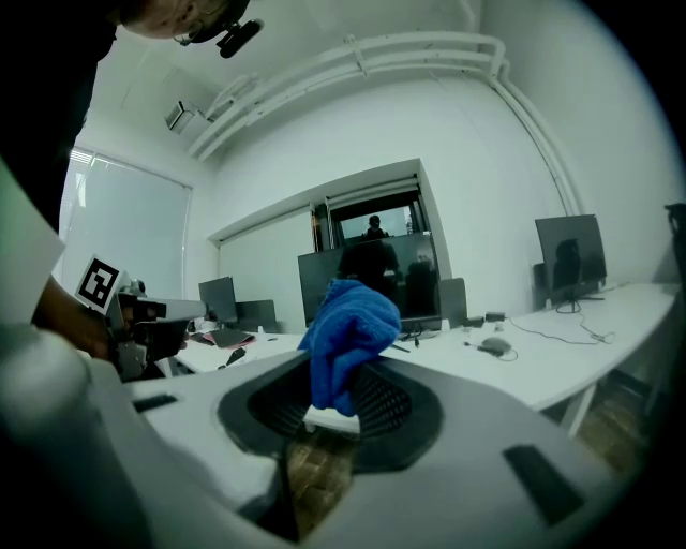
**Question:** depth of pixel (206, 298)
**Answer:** 123.4 cm

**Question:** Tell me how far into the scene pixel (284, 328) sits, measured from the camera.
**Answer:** 129.2 cm

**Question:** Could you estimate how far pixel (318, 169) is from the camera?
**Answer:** 108.0 cm

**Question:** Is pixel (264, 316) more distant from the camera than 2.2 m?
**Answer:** no

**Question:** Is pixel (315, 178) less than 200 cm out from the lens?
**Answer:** yes

